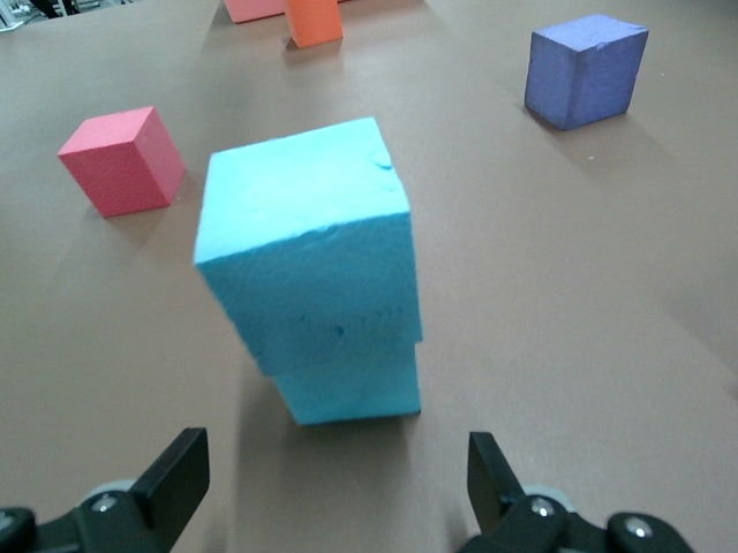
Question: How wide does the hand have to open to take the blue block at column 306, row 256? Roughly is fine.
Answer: 60mm.

